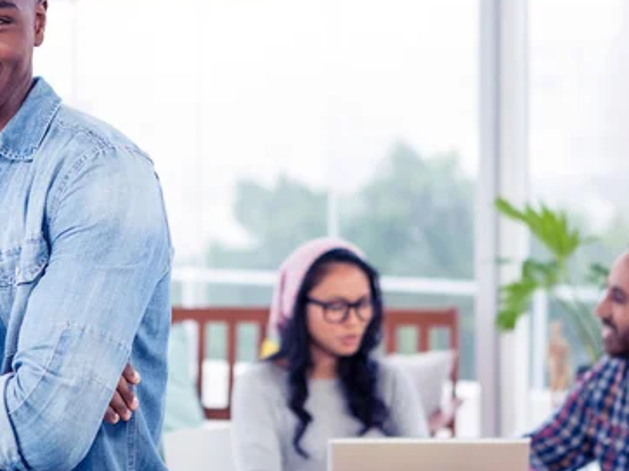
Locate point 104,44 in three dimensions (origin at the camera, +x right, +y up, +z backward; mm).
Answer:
(-879, 803, -4927)

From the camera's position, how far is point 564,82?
484 cm

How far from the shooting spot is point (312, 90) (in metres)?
4.97

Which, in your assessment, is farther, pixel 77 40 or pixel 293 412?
pixel 77 40

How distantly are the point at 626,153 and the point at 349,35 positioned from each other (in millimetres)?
1238

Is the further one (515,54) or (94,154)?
(515,54)

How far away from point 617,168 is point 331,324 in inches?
92.8

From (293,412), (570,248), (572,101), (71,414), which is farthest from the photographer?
(572,101)

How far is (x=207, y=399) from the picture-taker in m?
6.08

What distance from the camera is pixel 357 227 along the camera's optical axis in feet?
16.1

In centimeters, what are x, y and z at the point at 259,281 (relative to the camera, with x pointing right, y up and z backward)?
(-24, -20, -519)

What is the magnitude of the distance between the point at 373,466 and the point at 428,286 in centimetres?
271

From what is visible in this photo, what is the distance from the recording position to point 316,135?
504cm

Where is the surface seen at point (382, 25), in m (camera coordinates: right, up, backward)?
(0.27, 0.84, -4.73)

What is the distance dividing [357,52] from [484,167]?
0.74m

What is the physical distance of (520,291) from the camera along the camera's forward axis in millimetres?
4075

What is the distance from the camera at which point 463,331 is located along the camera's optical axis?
476cm

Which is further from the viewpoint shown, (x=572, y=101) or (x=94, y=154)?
(x=572, y=101)

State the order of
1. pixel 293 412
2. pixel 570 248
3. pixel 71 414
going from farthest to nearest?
pixel 570 248
pixel 293 412
pixel 71 414

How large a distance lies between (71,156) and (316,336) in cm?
173

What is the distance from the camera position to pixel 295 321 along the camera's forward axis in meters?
3.01

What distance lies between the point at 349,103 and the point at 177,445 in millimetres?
2129

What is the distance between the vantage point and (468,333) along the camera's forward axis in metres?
4.72
